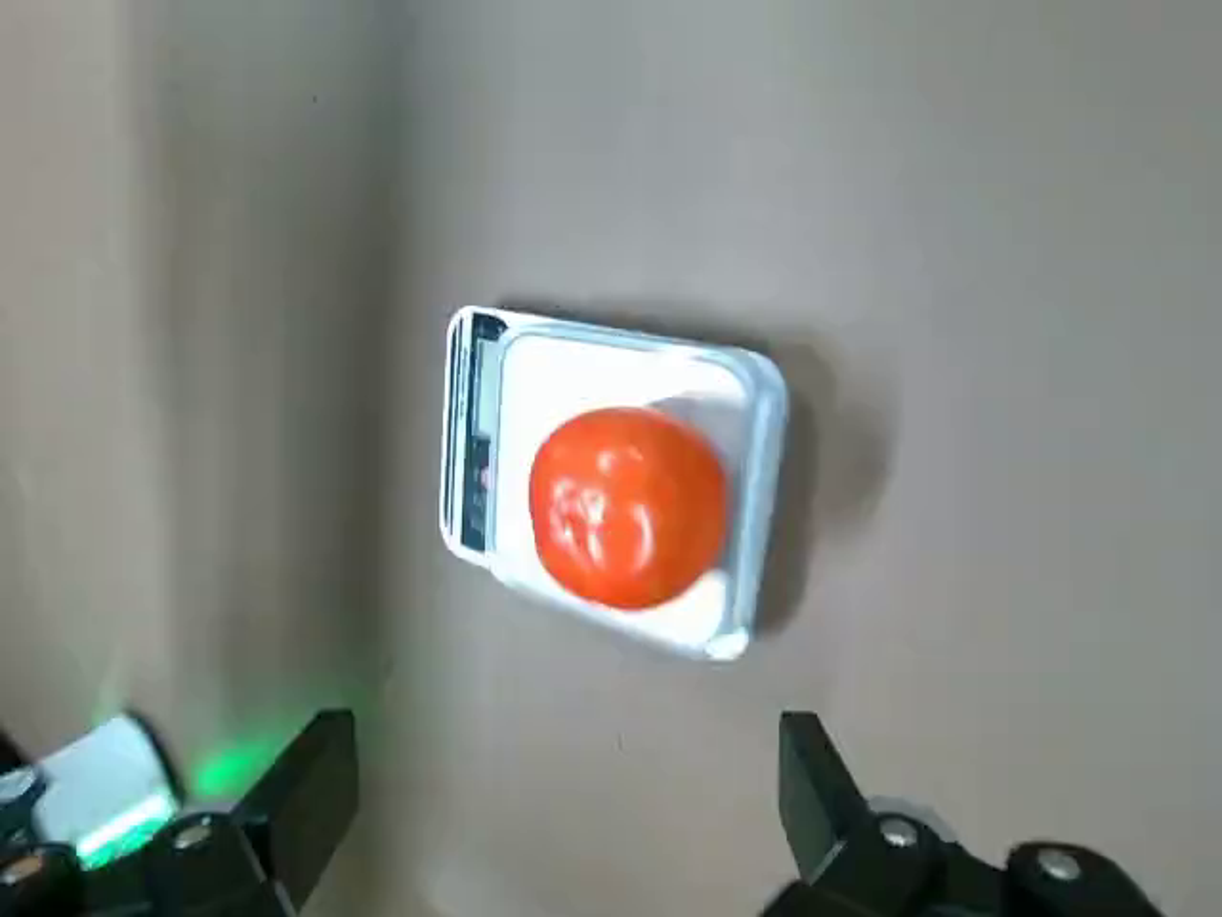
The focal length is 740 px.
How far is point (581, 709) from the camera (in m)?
0.439
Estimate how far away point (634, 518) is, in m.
0.281
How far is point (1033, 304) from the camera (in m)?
0.279
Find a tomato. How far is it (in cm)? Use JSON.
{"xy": [631, 491], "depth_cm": 28.0}
